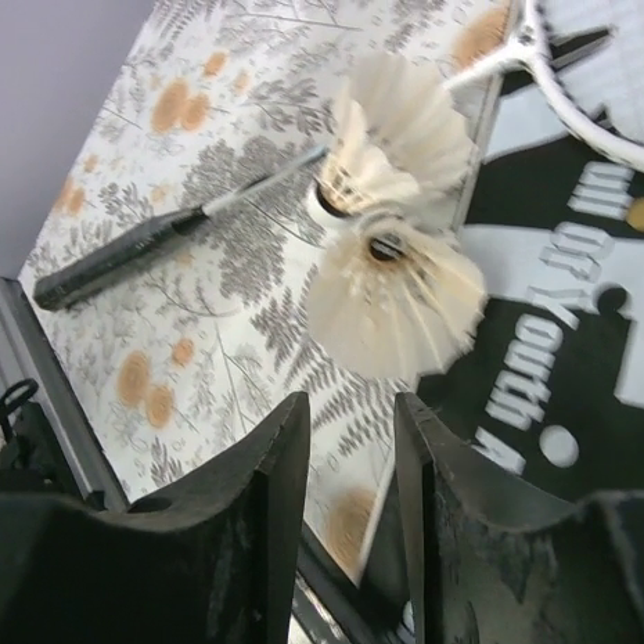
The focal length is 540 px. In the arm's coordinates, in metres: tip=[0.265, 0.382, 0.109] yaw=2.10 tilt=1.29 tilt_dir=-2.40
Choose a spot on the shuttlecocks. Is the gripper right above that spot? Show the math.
Shuttlecocks: at (395, 283)
Where the gripper would land: (470, 442)
Offset right in the picture: about -0.018 m
Offset up in the picture: about 0.065 m
Picture right, in the arm's axes = (cos(yaw), sin(yaw)) = (cos(2.10), sin(2.10)) = (-0.505, 0.863)
Picture up, in the arm's axes = (-sin(yaw), cos(yaw)) = (-0.863, -0.505)
Move = offset right * picture right + offset up * picture up = -0.018 * (-0.505, 0.863) + 0.065 * (-0.863, -0.505) = (-0.047, -0.048) m
Target = tip + move = (0.265, 0.382) + (-0.047, -0.048) = (0.218, 0.334) m
Length of the move = sqrt((-0.047)^2 + (-0.048)^2) = 0.067 m
Lined up (within 0.02 m)? 0.067 >= 0.02, so no
